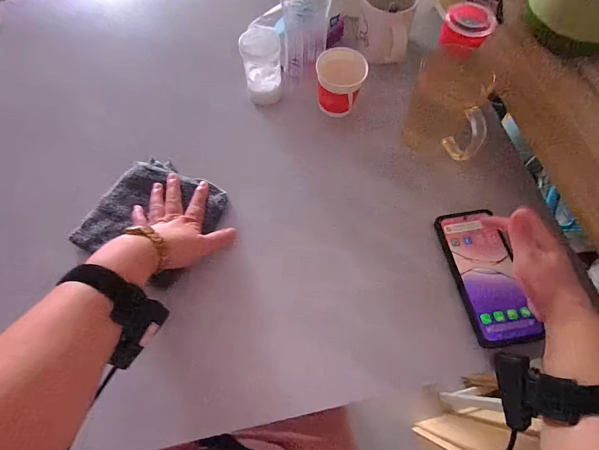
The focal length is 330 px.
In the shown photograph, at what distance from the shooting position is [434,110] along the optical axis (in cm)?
46.6

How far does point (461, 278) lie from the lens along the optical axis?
39.5 centimetres

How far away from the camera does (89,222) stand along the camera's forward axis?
41.8 centimetres

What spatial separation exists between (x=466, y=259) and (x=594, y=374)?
0.15 m

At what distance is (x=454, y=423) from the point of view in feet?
2.73

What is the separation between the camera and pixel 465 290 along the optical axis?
1.278 ft

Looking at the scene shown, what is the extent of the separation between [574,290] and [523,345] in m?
0.08

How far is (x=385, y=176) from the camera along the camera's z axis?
49.4cm

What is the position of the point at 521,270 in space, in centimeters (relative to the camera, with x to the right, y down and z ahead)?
(22.8, 4.7, 34.0)

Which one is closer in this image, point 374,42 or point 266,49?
point 266,49

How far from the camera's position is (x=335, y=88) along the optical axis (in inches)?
17.96

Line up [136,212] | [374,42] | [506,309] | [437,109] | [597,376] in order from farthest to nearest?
[374,42] > [437,109] > [136,212] > [506,309] > [597,376]

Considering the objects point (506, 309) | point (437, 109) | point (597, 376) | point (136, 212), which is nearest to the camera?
point (597, 376)

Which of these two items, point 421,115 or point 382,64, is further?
point 382,64

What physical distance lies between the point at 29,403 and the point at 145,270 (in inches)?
5.09

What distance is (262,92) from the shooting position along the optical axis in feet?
1.62

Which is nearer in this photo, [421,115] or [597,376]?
[597,376]

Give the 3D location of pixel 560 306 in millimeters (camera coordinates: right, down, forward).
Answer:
(251, 78, 317)

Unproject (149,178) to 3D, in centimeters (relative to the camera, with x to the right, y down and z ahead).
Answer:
(-20.2, -6.3, 44.4)

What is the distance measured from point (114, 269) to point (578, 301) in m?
0.43

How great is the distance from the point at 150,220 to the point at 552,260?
0.44 m

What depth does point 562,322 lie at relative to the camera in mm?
314

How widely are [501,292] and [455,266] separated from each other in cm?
5.6
